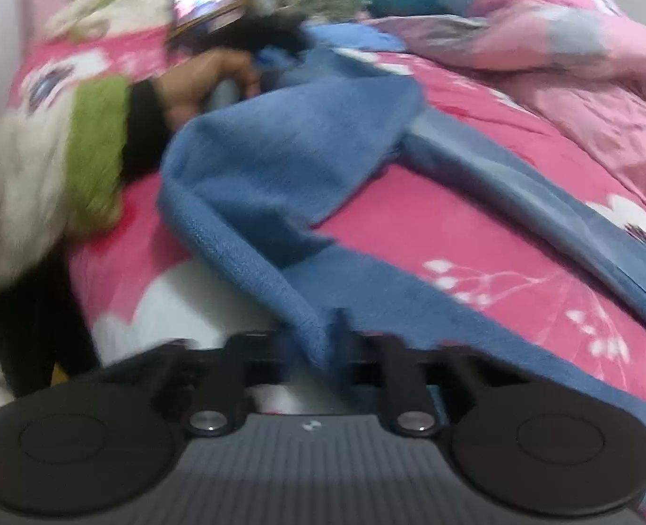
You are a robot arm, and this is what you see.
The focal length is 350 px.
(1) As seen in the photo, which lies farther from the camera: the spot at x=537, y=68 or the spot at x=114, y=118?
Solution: The spot at x=537, y=68, by depth.
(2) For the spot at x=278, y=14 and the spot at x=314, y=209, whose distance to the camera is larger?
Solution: Looks like the spot at x=278, y=14.
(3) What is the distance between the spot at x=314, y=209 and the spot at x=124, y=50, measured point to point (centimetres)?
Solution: Estimated: 56.8 cm.
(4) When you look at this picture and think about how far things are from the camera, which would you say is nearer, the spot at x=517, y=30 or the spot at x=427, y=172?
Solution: That would be the spot at x=427, y=172.
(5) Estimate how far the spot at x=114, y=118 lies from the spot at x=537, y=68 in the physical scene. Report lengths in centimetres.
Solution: They're about 76.6 cm apart.
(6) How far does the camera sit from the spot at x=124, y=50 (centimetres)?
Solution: Close to 49.2 cm.
